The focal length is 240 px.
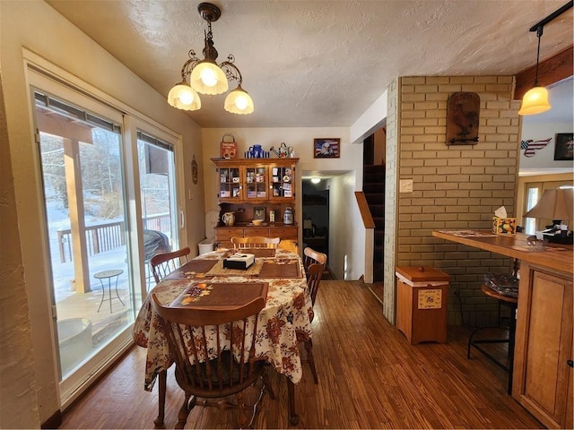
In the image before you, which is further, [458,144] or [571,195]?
[458,144]

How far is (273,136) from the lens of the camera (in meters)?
3.99

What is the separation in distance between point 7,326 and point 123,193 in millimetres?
1956

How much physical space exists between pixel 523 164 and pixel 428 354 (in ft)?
12.7

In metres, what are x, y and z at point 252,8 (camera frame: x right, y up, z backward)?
(-0.21, 1.23, -1.42)

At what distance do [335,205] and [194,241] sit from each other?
11.5ft

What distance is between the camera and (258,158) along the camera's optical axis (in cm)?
368

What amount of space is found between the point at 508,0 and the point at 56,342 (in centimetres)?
335

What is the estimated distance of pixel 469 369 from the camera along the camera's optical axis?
1817mm

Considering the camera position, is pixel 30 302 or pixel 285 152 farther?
pixel 285 152

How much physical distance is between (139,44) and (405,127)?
2.33 metres

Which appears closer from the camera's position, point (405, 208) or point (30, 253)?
point (30, 253)

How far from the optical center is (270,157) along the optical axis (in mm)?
3912

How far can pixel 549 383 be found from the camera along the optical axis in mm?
1299

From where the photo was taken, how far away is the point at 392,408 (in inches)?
58.1

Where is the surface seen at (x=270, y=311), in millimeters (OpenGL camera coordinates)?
(-82, -478, -1184)

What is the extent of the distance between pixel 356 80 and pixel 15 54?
7.87 ft

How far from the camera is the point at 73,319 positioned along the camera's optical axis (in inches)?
66.3

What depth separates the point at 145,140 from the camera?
2455mm

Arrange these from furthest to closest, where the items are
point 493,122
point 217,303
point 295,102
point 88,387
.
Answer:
point 295,102 → point 493,122 → point 88,387 → point 217,303

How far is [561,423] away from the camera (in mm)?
1237

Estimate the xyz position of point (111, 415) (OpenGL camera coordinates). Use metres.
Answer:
(-1.06, -1.22, -1.45)

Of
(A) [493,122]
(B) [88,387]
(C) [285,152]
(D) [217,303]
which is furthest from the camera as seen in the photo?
(C) [285,152]
